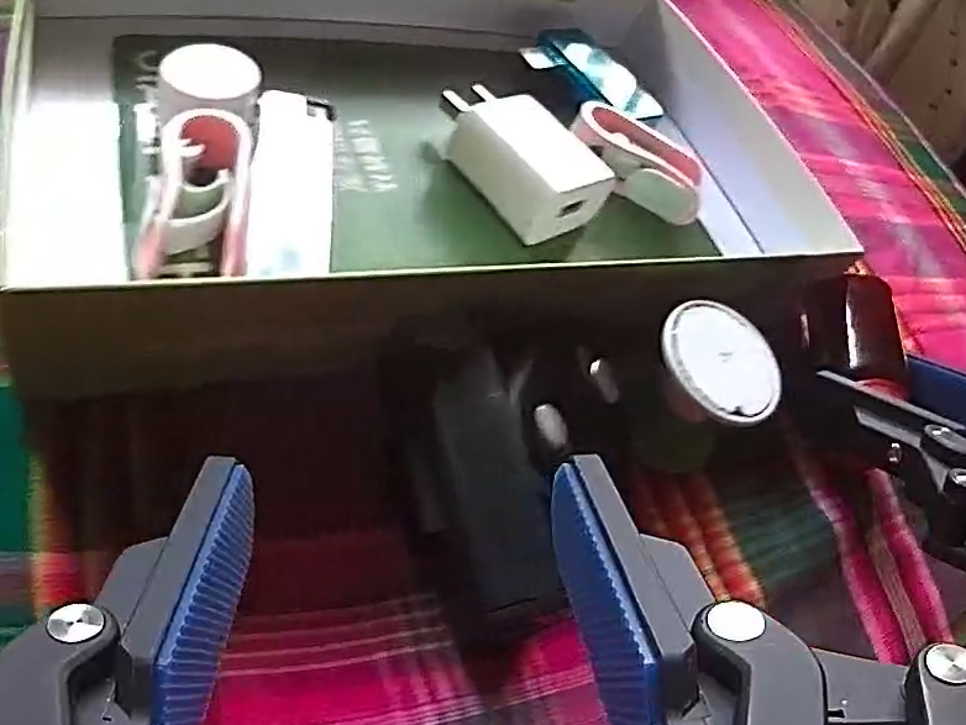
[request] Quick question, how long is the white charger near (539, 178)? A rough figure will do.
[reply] Approximately 6 centimeters
